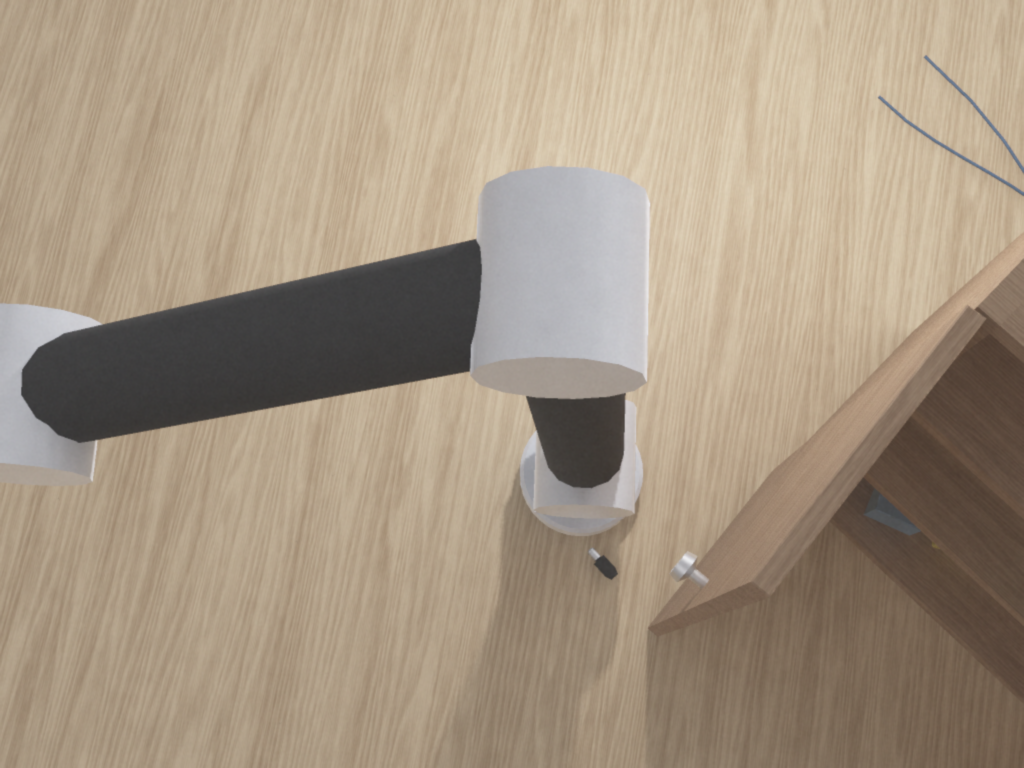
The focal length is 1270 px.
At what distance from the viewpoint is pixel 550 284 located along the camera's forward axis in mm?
679

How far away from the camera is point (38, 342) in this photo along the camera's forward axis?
849 millimetres

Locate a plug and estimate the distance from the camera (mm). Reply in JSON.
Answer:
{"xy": [603, 564], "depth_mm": 1342}

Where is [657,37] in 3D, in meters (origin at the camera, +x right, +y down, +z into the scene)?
(0.172, -0.409, 1.499)

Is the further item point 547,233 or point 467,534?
point 467,534

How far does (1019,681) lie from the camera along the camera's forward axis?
1309mm

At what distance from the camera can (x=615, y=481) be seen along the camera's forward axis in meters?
1.221

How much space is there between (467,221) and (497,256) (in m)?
0.758

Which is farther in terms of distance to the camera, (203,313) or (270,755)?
(270,755)

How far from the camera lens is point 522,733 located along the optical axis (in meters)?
1.317

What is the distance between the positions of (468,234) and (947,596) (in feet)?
2.133

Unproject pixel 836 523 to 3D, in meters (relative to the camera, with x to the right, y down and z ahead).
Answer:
(0.346, 0.149, 1.352)

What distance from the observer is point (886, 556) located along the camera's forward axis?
133.9 cm

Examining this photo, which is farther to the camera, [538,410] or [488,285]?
[538,410]

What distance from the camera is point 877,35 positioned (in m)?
1.497

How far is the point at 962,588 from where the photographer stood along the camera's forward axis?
1.331 meters

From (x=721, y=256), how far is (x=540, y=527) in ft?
1.212

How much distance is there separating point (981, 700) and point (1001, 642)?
0.064m
